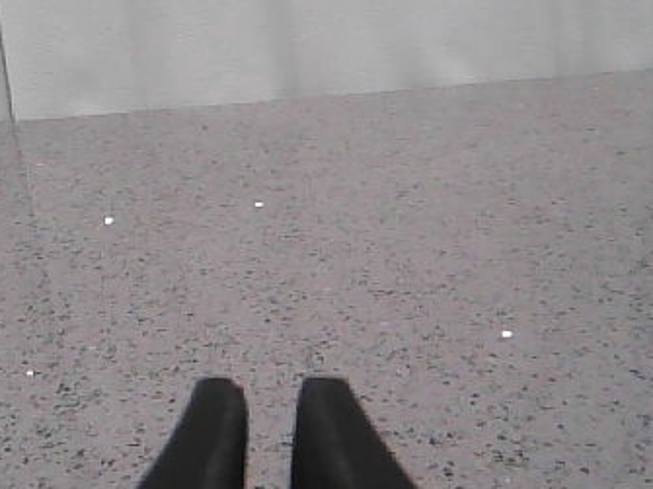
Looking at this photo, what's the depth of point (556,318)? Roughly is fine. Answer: 14 inches
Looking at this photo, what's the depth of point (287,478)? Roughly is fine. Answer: 11 inches
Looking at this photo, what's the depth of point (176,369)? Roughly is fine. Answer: 13 inches
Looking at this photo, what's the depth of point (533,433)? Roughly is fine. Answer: 11 inches
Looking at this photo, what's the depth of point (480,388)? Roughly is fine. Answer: 12 inches
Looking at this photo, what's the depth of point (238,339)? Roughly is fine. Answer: 14 inches
